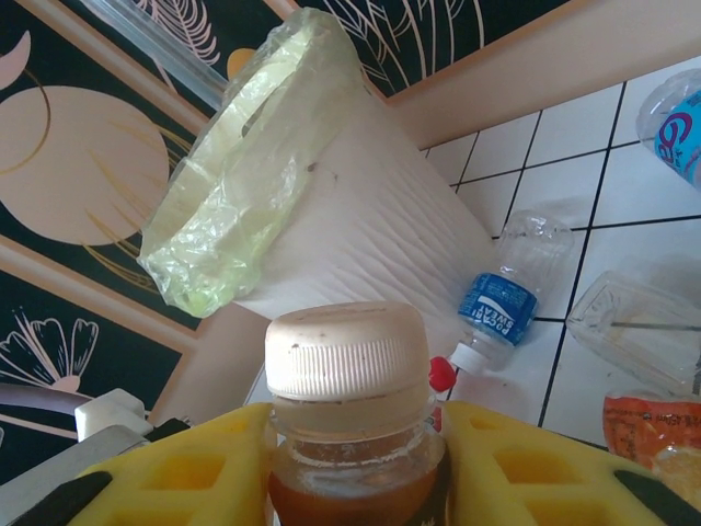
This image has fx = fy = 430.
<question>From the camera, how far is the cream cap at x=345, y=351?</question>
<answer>roughly 2.9 inches</answer>
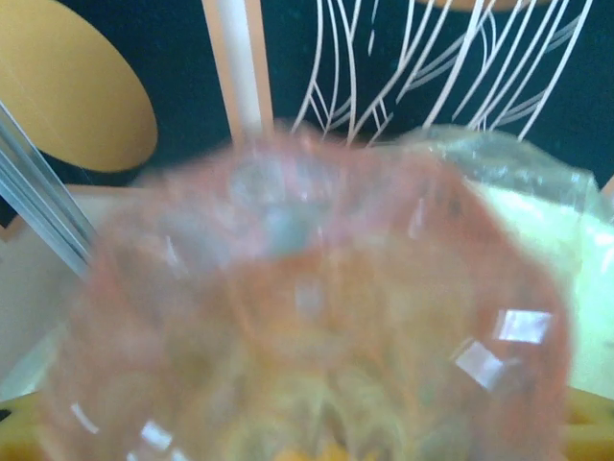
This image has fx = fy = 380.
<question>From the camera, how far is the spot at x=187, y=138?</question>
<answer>roughly 14.3 inches</answer>
